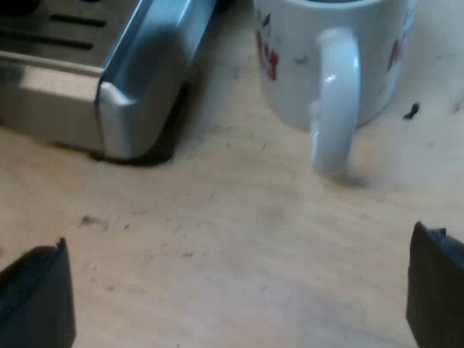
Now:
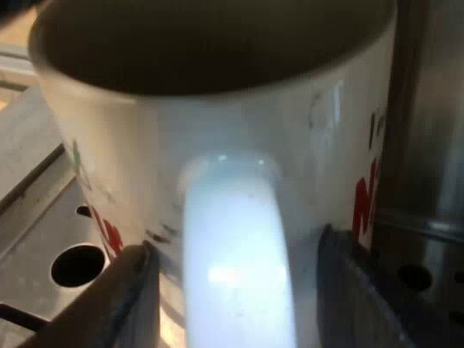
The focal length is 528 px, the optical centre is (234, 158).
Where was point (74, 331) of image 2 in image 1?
on the gripper
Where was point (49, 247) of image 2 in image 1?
out of view
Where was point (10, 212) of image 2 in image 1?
out of view
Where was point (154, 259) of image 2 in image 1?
on the gripper
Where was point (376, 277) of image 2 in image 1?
on the gripper
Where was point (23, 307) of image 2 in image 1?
out of view
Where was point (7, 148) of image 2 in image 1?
out of view
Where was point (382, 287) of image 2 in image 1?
on the gripper
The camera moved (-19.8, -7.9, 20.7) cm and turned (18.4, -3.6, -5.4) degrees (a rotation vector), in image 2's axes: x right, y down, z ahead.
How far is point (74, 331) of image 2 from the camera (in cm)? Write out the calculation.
Same point in image 1: it moves with the camera, so can't triangulate
Estimated depth ~ 7.9 cm
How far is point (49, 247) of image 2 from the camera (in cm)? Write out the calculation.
Same point in image 1: out of view, so can't triangulate
Estimated depth ~ 20.9 cm
